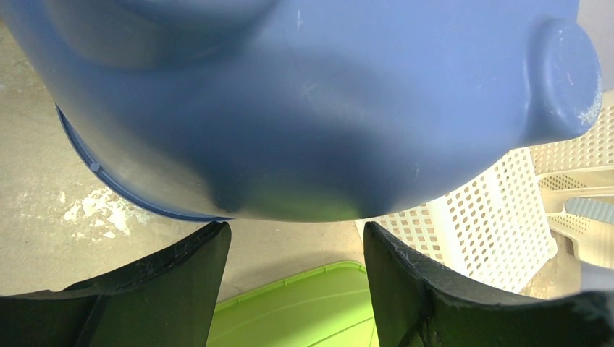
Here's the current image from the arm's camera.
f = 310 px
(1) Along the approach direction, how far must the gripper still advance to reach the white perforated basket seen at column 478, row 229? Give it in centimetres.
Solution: Close to 10.5 cm.
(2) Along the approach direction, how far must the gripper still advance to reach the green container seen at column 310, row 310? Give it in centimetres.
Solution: Close to 1.8 cm.
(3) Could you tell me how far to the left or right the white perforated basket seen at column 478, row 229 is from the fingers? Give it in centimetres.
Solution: Should be 19.4 cm right.
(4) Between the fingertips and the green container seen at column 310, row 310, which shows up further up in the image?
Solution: The fingertips are further up in the image.
